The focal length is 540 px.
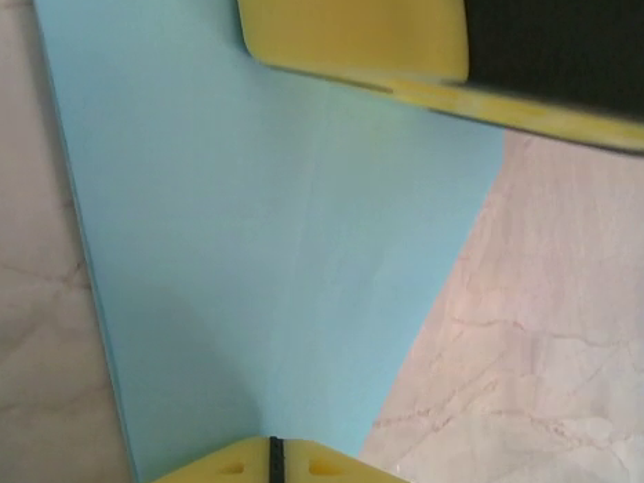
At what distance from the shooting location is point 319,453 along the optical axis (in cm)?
8.1

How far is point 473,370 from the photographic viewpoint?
136 millimetres

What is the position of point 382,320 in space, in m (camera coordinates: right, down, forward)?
(0.012, 0.016, 0.112)

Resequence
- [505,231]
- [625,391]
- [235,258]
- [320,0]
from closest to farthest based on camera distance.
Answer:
[320,0] → [235,258] → [505,231] → [625,391]

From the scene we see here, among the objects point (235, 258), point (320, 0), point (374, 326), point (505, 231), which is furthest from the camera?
point (505, 231)

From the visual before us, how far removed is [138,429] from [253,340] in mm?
23

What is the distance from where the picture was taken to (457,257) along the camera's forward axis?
12.7 cm

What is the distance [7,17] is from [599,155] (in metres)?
0.159

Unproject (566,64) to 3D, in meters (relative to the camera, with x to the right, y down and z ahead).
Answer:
(0.023, -0.016, 0.053)

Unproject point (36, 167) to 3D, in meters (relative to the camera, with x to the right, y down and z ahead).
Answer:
(-0.036, -0.009, 0.066)

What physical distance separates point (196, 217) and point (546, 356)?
120mm

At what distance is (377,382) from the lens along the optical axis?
11.3cm

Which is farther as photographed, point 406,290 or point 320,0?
point 406,290

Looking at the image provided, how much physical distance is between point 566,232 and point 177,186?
0.121 meters

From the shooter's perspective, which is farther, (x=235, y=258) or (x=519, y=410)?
(x=519, y=410)

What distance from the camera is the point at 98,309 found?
0.240 ft

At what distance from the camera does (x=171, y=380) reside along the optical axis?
82 mm

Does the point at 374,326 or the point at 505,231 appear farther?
the point at 505,231

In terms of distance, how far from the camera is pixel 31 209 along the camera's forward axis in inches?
2.61

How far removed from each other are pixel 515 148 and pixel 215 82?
0.277 feet

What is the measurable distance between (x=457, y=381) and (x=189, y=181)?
8.5 centimetres

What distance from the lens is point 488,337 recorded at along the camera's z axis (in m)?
0.139

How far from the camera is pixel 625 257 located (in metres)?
0.189
